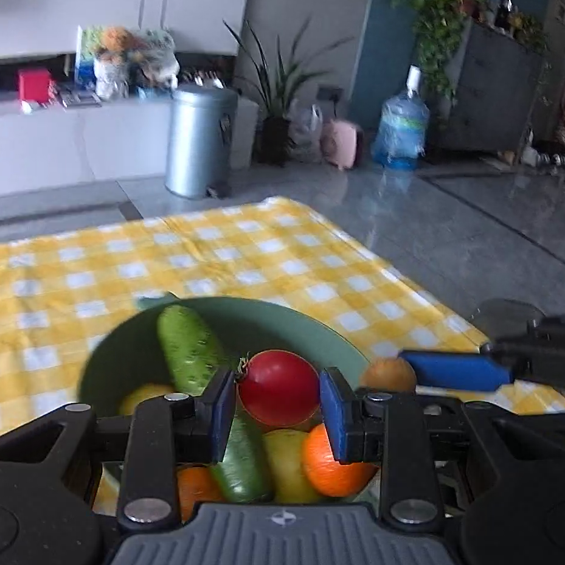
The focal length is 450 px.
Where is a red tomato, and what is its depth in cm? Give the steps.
Pixel: (278, 387)
Edge pixels: (278, 350), (278, 427)
Apparent size = 427 − 350 = 77 px
Actual size ≈ 2.8 cm
Distance from the camera = focal length × actual size / apparent size = 450 × 2.8 / 77 = 16.4 cm
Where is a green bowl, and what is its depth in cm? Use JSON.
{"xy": [126, 359], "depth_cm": 29.5}
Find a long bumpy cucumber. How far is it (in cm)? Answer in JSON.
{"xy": [194, 351], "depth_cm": 27.2}
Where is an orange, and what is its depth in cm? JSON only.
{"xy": [329, 477], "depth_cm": 22.0}
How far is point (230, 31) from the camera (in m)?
1.88
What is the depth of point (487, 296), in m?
1.42
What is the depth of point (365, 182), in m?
2.18
